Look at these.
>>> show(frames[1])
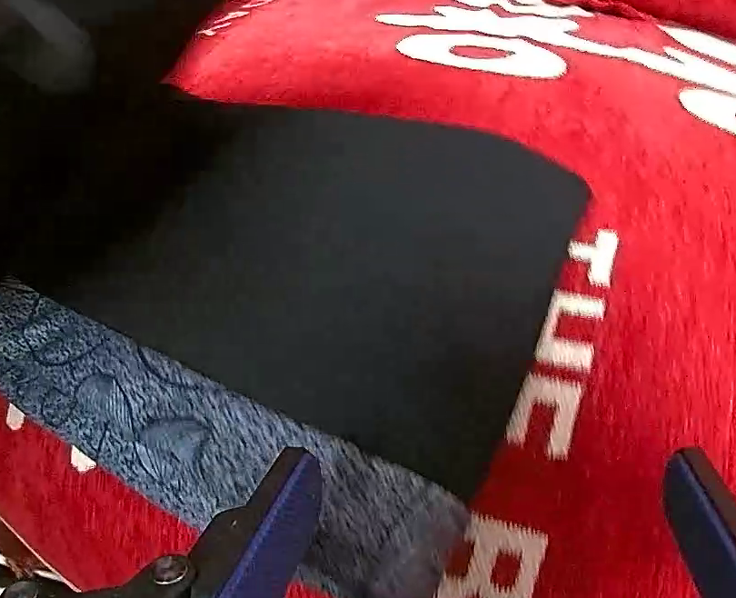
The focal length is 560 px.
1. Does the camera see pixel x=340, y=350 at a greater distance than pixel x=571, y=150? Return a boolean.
False
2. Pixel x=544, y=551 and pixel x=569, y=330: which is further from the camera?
Pixel x=569, y=330
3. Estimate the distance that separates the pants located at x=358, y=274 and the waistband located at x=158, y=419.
9.6cm
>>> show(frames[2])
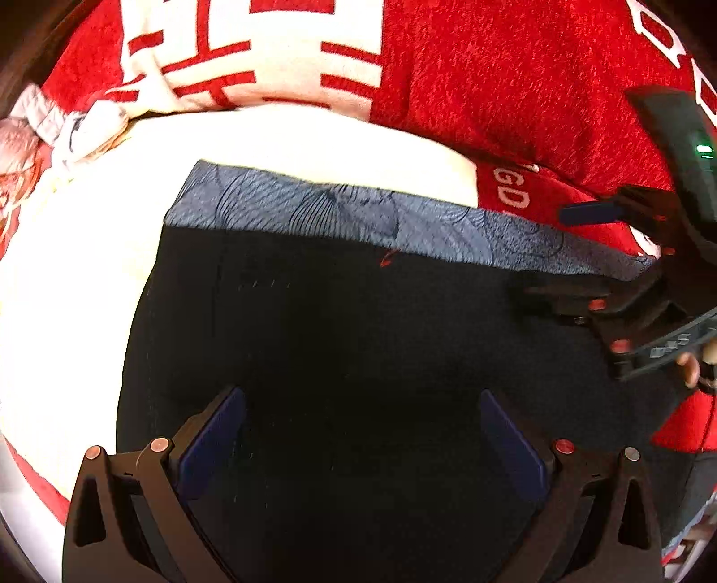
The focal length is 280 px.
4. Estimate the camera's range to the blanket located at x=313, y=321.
13.7cm
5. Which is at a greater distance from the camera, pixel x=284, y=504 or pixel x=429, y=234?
Pixel x=429, y=234
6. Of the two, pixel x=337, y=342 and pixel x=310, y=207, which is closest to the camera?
Pixel x=337, y=342
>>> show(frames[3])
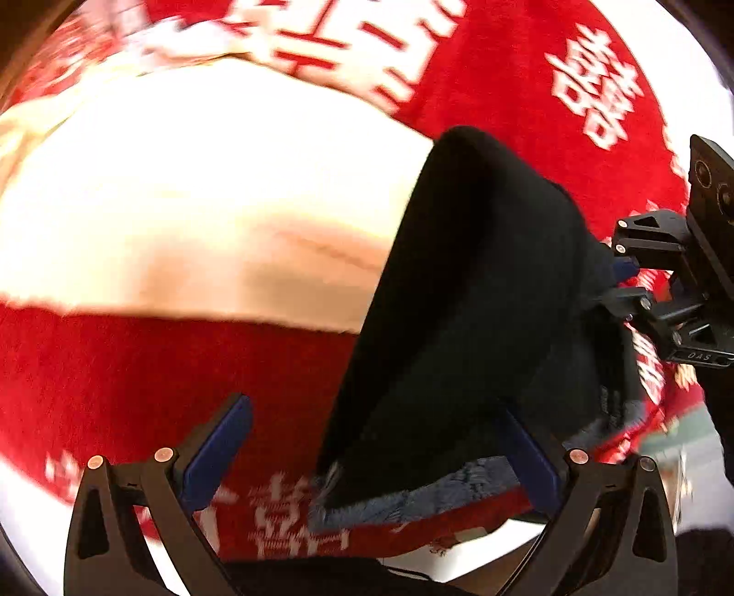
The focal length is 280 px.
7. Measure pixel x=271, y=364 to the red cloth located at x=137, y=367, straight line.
7.5cm
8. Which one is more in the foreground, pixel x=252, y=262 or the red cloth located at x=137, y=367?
The red cloth located at x=137, y=367
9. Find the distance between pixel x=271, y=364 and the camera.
14.1cm
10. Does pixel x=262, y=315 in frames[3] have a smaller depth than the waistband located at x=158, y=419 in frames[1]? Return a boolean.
True
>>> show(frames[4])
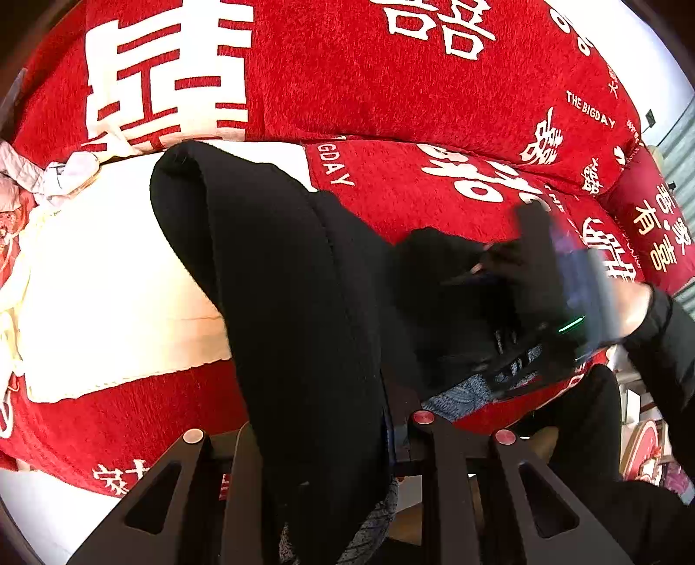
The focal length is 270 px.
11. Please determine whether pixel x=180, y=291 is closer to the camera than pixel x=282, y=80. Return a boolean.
True
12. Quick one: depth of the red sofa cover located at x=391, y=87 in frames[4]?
35.1cm
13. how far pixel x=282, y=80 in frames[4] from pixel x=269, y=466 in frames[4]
47.0cm
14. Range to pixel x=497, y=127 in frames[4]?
44.4cm
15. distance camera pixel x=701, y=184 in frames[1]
24.7cm
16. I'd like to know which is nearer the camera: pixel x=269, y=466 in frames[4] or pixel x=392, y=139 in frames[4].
Pixel x=269, y=466 in frames[4]
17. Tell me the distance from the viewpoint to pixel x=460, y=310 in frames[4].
26.9cm
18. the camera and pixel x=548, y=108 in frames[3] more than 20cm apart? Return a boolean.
True
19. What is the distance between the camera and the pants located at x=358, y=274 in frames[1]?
21.8cm
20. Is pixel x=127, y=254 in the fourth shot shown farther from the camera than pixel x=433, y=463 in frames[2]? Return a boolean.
True
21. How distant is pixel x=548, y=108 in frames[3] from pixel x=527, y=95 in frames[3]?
5.1cm
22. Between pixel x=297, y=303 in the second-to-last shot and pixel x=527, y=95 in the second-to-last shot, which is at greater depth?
Pixel x=527, y=95 in the second-to-last shot
